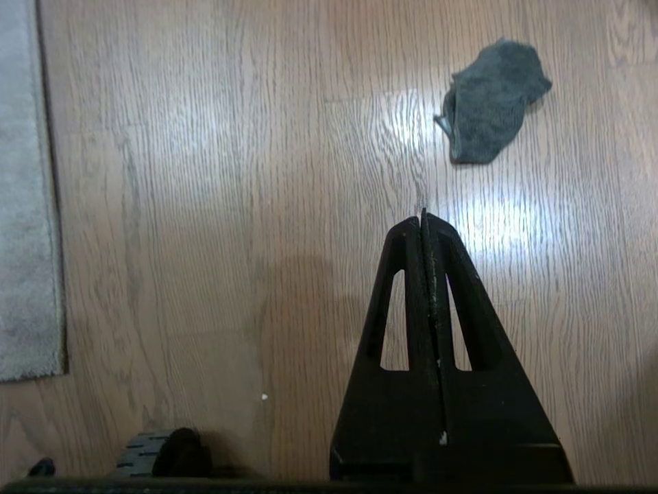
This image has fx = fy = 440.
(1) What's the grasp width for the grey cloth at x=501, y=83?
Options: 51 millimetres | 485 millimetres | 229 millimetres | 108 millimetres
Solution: 108 millimetres
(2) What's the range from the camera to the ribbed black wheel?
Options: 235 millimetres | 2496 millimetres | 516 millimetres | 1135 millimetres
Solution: 516 millimetres
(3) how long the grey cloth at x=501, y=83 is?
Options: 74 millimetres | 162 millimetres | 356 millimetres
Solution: 162 millimetres
